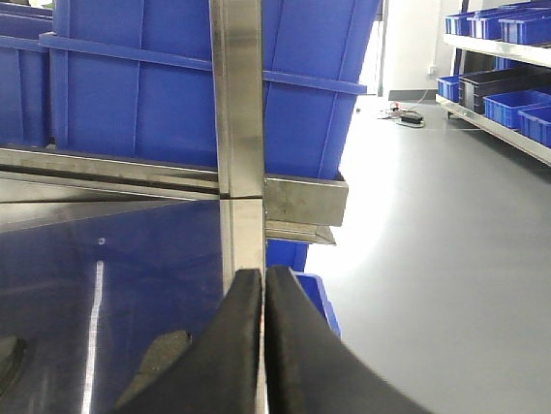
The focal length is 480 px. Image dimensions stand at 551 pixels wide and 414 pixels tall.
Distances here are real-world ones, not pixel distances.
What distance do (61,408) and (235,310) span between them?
0.924 ft

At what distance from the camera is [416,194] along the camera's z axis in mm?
2993

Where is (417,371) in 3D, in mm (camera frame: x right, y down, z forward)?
(471, 546, 1641)

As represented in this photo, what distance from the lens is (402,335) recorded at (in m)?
1.803

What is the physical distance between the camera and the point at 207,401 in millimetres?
65

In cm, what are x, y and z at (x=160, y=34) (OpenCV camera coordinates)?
(-16.1, -24.2, 65.7)

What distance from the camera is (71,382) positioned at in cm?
33.8

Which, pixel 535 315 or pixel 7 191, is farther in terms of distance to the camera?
pixel 535 315

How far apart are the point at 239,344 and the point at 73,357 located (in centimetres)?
32.7

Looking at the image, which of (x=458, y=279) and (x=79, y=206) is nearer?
(x=79, y=206)

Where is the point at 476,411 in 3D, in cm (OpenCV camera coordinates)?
(59.9, 60.9, 148.7)

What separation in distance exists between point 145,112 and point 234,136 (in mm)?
164

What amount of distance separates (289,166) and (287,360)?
0.675 meters

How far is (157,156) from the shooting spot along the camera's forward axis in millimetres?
726

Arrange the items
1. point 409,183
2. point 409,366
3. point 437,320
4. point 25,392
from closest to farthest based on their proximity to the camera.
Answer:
point 25,392 → point 409,366 → point 437,320 → point 409,183

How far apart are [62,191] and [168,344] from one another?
1.259 ft

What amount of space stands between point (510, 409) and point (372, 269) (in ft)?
2.741

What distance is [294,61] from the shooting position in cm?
68.6

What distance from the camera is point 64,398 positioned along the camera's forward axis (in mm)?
325

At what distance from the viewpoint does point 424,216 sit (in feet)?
8.904

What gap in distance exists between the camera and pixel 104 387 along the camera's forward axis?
1.095 feet

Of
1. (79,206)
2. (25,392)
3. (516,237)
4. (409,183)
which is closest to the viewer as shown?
(25,392)

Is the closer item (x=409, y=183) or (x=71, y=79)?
(x=71, y=79)
